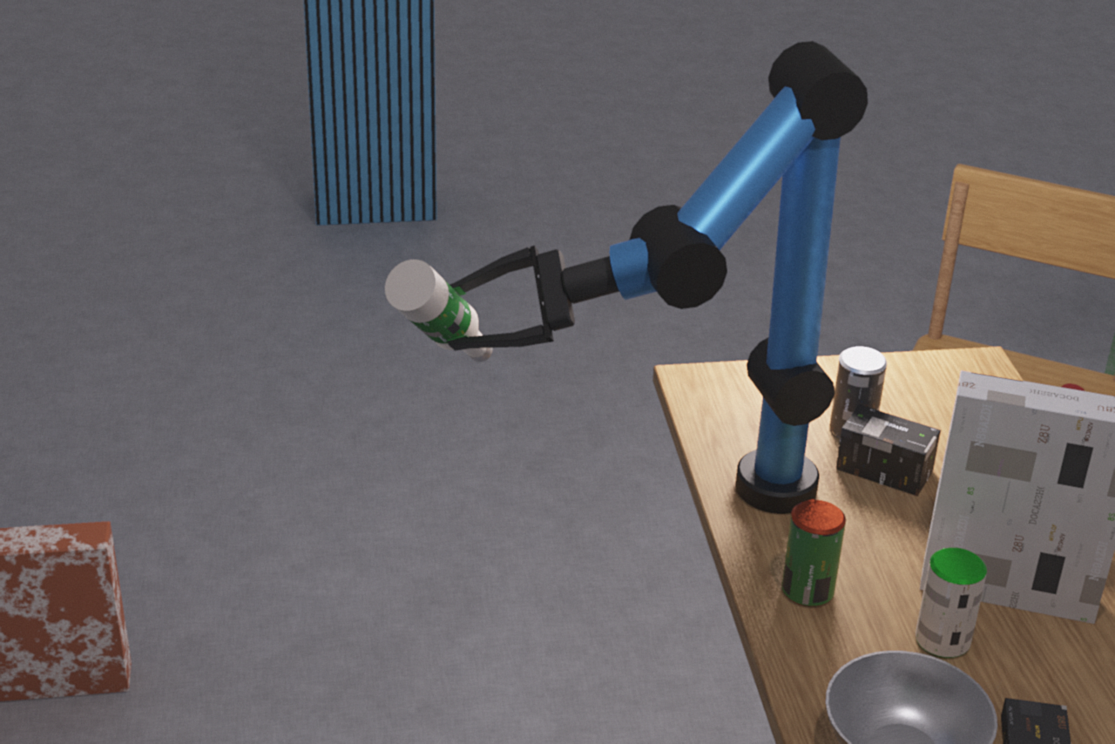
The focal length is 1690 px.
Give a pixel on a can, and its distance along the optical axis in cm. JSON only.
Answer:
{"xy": [856, 384], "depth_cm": 231.8}

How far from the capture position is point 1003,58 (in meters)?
5.948

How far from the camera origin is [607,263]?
190.4 cm

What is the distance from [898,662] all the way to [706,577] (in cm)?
165.2

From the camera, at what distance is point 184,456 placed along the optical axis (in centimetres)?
387.4

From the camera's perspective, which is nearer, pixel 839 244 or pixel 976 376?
pixel 976 376

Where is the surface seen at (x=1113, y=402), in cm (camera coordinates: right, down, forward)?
(64.1, 3.6, 194.8)

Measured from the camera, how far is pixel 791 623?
2058 mm

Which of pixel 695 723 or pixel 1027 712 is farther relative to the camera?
pixel 695 723

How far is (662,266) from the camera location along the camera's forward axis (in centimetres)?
184.8

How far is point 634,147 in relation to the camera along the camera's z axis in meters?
5.274

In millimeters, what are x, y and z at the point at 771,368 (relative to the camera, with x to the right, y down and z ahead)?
(272, -4, 2149)

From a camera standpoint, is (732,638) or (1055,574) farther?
(732,638)

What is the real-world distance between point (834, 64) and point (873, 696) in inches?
28.29

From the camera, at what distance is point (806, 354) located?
2121 mm

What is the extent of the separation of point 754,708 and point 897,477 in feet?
3.636

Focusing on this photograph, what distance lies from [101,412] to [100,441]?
0.385 ft

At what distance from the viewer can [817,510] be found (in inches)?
80.56
